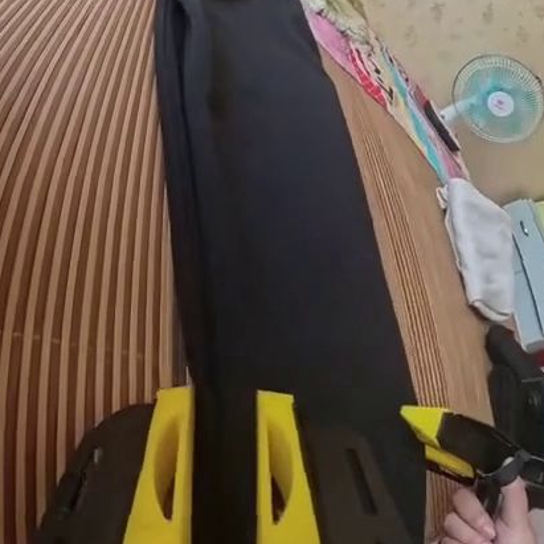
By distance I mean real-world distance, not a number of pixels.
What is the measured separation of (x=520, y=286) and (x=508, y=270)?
5.057 feet

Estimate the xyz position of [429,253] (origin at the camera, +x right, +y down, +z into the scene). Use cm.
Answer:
(29.7, -4.8, 69.8)

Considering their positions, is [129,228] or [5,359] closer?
[5,359]

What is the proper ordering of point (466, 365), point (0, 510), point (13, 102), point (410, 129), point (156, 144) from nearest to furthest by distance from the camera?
point (0, 510)
point (13, 102)
point (156, 144)
point (466, 365)
point (410, 129)

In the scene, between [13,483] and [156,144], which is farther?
[156,144]

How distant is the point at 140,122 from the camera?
0.26 metres

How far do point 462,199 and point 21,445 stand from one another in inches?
40.02

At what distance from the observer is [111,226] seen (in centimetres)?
20.0

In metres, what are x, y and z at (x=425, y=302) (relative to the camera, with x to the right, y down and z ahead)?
(0.239, 0.036, 0.568)

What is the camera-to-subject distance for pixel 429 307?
57.4 cm

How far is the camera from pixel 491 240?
945 mm

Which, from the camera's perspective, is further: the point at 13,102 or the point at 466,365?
the point at 466,365

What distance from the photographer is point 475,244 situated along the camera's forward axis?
89.7 centimetres

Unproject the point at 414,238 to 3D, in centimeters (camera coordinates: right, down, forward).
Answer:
(25.2, -6.9, 66.1)

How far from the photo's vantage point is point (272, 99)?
39.6 centimetres

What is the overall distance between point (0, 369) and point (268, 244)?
0.20 meters

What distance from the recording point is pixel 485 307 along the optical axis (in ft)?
2.89

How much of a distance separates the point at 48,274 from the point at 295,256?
7.52 inches

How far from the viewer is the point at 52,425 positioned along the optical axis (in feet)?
0.42

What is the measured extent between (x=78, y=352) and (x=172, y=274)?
7.8cm

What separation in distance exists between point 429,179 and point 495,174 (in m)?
1.74

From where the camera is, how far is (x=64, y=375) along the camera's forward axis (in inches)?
5.65

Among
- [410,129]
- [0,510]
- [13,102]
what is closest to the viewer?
[0,510]
